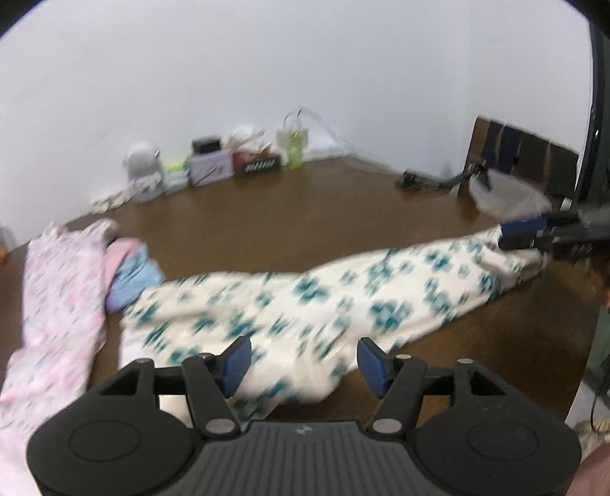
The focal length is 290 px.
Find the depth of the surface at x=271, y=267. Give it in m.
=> 0.335 m
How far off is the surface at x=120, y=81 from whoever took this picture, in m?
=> 0.419 m
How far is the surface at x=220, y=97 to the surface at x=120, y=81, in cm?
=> 25.2 cm
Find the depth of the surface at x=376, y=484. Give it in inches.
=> 1.6 in
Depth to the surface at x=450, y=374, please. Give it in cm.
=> 9.2 cm
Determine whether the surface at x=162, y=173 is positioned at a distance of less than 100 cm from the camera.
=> yes
